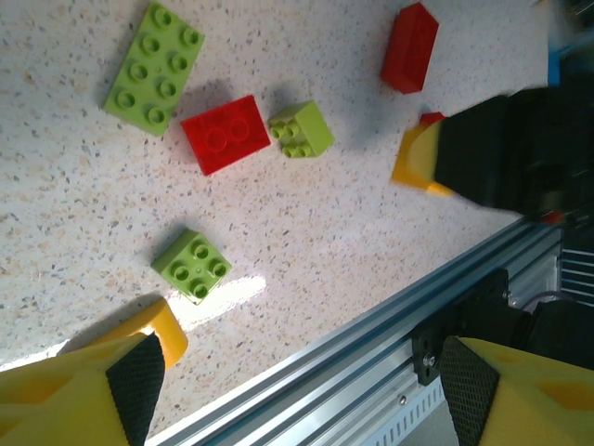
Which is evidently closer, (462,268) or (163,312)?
(163,312)

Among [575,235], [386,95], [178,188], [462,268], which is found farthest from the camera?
[575,235]

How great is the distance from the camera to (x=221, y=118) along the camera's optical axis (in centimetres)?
20.3

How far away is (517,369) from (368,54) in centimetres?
28.0

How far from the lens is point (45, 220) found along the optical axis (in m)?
0.177

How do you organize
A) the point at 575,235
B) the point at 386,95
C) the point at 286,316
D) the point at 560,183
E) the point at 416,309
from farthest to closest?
the point at 575,235 → the point at 416,309 → the point at 386,95 → the point at 286,316 → the point at 560,183

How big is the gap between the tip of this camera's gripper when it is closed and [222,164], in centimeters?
13.8

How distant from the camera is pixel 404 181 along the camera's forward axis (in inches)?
9.88

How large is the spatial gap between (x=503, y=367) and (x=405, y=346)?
0.328 m

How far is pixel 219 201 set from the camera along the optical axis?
0.232m

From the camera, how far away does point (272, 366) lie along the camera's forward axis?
0.897ft

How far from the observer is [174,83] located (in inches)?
7.61

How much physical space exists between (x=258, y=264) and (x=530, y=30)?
1.559 ft

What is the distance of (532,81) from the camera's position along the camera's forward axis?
0.481 metres

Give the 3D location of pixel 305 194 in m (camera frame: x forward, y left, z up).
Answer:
(0.273, -0.007, 0.021)

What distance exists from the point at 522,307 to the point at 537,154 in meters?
0.476

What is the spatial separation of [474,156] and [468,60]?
0.829 ft

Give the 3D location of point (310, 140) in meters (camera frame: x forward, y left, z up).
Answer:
(0.230, -0.009, 0.052)

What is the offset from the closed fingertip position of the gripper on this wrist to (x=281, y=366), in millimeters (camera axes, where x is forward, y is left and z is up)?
(186, 13, -77)

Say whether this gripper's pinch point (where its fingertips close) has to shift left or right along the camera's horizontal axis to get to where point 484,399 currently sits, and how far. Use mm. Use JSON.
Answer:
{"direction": "right", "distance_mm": 37}

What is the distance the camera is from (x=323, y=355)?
0.305m

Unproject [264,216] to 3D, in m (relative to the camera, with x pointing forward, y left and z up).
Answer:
(0.253, 0.023, 0.004)

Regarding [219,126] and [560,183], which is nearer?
[560,183]

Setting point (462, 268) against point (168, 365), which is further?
point (462, 268)

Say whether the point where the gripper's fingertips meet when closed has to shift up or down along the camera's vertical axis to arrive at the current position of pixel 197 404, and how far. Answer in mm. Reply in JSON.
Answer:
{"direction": "down", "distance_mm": 87}

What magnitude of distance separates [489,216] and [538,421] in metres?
0.444

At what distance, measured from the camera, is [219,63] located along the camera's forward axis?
0.221m
